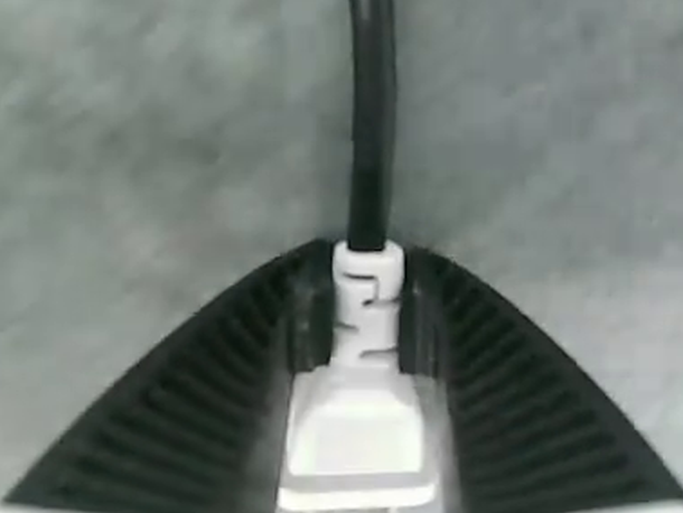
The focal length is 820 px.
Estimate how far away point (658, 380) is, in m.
0.142
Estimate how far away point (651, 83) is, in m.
0.117
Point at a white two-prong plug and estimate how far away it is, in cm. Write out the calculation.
Position in the image: (360, 452)
Edges: (357, 253), (357, 508)
Apparent size = 508 − 253 = 255 px
Physical size ≈ 3.9 cm
Depth = focal length × physical size ÷ apparent size = 820 × 3.9 ÷ 255 = 12.5 cm
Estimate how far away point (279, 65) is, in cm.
11.3
